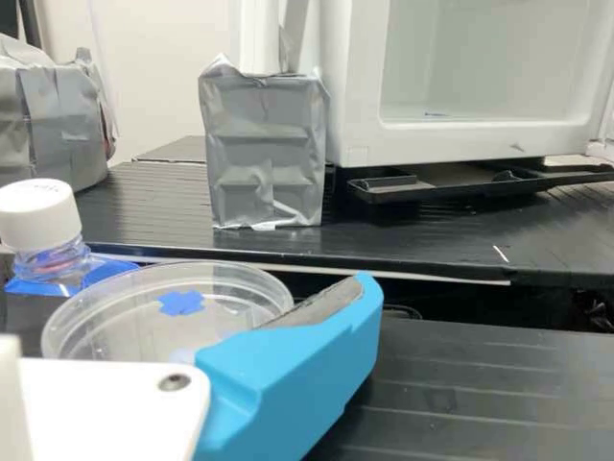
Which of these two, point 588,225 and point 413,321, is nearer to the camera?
point 413,321

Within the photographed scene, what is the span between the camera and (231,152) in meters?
0.31

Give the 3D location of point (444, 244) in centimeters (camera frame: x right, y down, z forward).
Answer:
(9.7, 1.0, 30.3)

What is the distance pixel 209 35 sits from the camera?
825mm

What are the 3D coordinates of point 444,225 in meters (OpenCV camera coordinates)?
(0.108, -0.004, 0.338)

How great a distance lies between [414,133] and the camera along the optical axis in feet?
1.20

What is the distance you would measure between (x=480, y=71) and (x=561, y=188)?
0.23m

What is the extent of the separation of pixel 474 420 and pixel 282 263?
0.17m

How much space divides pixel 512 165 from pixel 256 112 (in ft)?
0.99

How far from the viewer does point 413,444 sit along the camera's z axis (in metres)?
0.14

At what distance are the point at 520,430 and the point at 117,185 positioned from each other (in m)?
0.42

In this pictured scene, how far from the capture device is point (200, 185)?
0.45 m

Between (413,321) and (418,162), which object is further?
(418,162)

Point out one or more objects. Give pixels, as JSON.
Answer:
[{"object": "petri dish", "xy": [111, 312]}]

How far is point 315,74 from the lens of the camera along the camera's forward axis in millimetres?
297

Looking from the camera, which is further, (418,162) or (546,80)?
(546,80)

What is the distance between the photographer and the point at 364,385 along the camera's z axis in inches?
6.21

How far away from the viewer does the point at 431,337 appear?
18.6 cm
